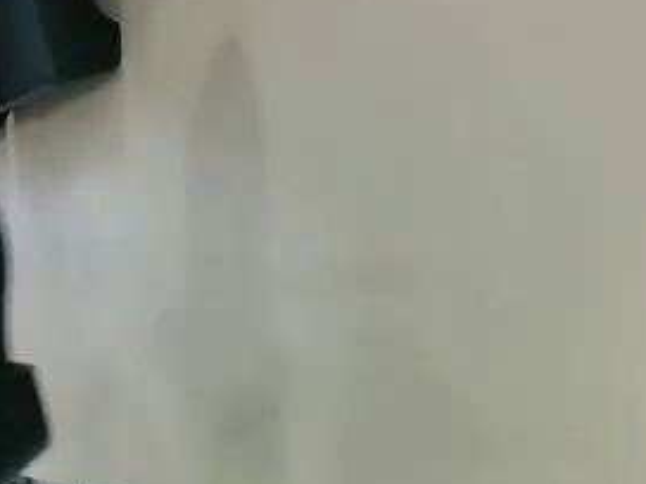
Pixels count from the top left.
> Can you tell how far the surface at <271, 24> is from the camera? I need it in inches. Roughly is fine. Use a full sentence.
The distance from the camera to the surface at <271, 24> is 22 inches.
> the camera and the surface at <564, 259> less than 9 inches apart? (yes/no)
No.
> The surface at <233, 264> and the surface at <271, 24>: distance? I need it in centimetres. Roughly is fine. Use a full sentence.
Going straight from the surface at <233, 264> to the surface at <271, 24> covers 17 centimetres.
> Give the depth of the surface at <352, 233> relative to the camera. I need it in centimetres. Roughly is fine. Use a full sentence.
Seen from the camera, the surface at <352, 233> lies at a depth of 51 centimetres.
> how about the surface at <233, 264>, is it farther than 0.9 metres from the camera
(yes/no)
No.
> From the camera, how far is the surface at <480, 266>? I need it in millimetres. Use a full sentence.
The surface at <480, 266> lies at roughly 445 millimetres from the camera.
